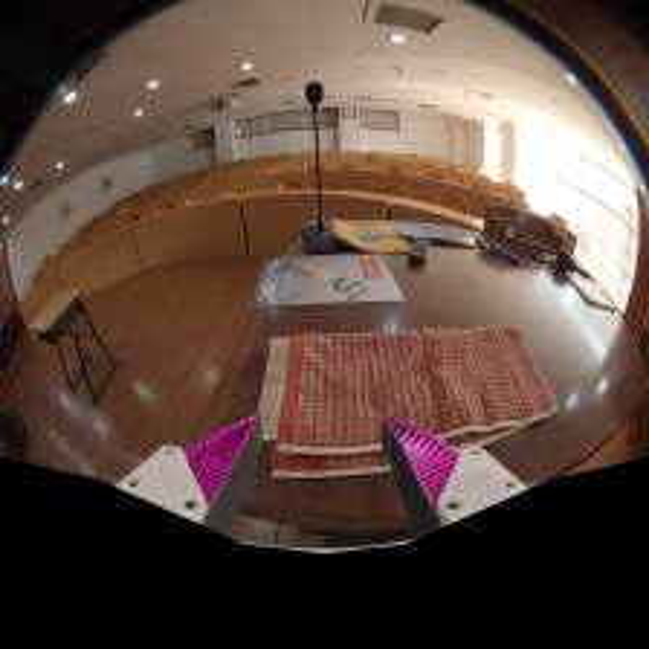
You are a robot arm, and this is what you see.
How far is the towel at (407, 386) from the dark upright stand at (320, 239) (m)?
About 0.48 metres
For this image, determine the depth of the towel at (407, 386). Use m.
About 0.28 metres
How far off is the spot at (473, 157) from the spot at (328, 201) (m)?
About 5.90 metres
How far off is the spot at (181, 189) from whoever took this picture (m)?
About 3.88 metres
